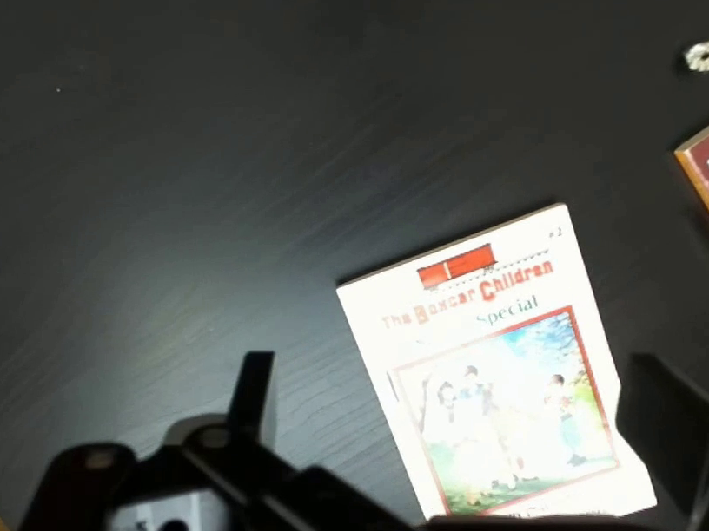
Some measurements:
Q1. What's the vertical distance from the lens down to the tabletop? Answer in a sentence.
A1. It's 36.4 centimeters up.

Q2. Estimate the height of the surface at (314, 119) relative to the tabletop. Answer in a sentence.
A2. Its height is 0.0 centimeters.

